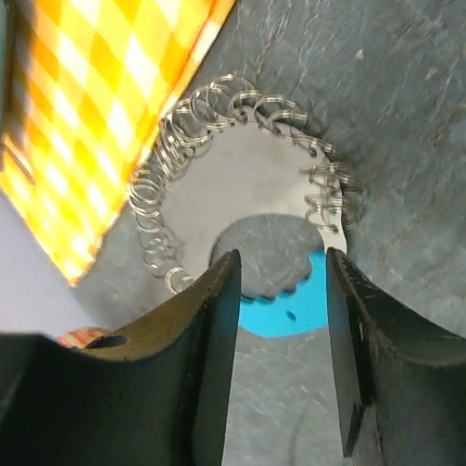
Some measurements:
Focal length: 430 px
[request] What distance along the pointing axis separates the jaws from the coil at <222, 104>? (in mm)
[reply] around 85 mm
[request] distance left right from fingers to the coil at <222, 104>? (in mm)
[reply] left by 29 mm
